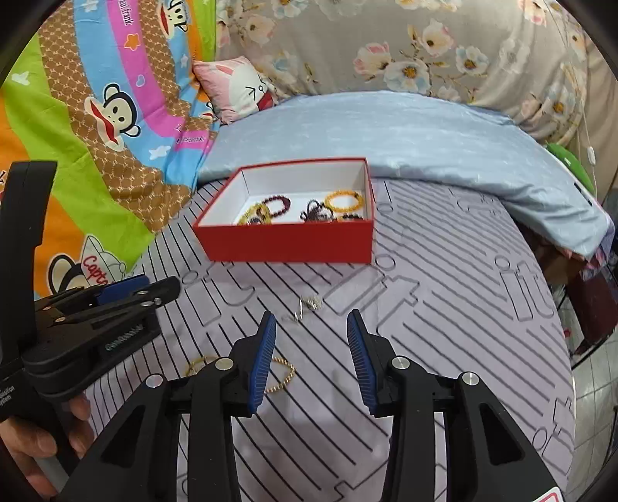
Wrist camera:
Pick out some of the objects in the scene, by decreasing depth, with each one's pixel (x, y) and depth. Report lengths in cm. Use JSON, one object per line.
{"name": "pink cartoon pillow", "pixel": [235, 89], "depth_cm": 78.8}
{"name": "light blue blanket", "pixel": [409, 136], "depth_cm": 52.6}
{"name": "red box", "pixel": [288, 238], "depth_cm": 27.6}
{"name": "gold beaded bracelet", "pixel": [192, 369], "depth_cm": 21.8}

